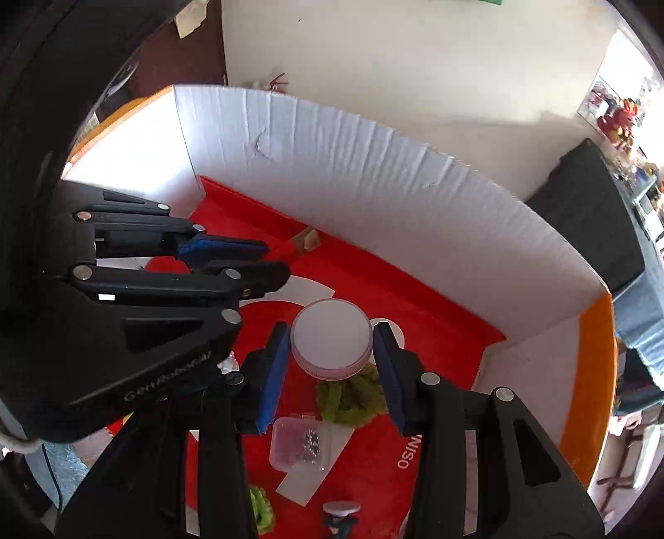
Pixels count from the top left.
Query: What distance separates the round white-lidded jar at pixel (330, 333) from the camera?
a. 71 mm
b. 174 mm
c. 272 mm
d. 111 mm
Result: d
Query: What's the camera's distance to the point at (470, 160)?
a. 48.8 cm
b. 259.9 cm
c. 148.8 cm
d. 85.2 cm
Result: d
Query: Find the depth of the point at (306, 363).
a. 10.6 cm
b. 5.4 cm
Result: a
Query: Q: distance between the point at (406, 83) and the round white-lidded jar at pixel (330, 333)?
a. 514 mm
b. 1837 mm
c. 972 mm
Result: c
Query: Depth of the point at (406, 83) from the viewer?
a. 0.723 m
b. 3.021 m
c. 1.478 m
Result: a
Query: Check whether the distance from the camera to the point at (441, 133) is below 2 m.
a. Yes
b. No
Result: a
